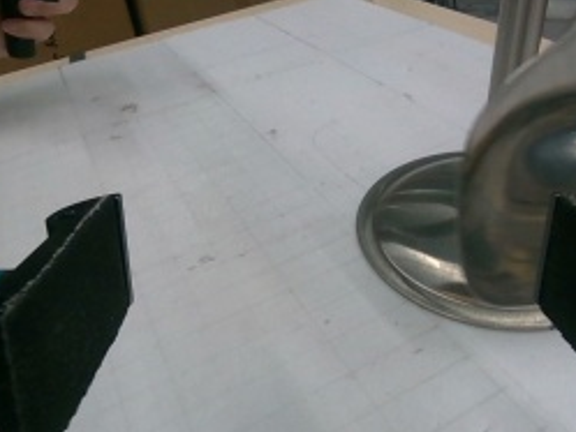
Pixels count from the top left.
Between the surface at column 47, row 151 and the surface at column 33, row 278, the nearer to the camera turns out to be the surface at column 33, row 278.
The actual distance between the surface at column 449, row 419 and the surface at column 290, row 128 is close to 258 mm.
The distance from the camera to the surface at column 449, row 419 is 200 mm.
